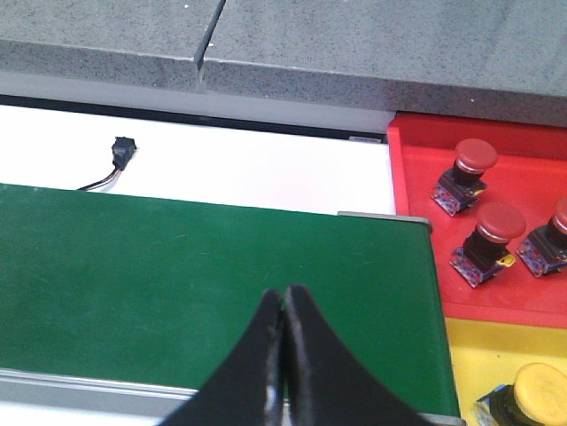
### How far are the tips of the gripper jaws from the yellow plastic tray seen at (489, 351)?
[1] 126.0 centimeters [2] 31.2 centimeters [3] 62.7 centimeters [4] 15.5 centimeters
[2] 31.2 centimeters

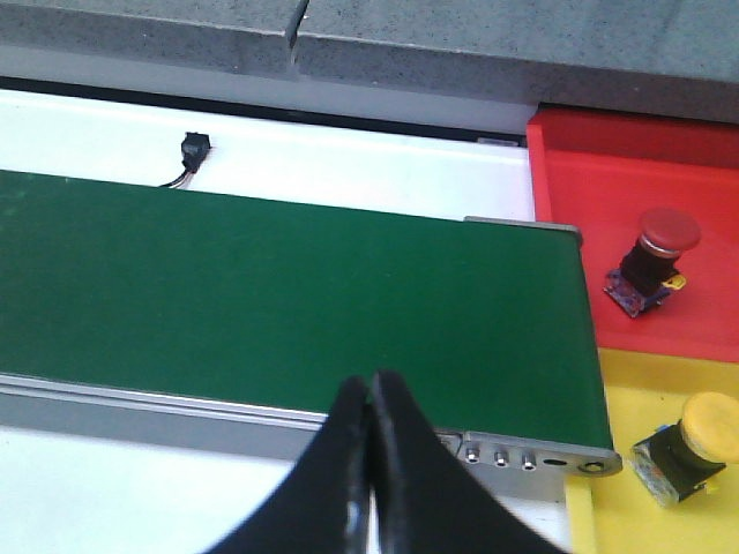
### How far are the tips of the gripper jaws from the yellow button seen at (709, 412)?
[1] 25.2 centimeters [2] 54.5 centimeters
[1] 25.2 centimeters

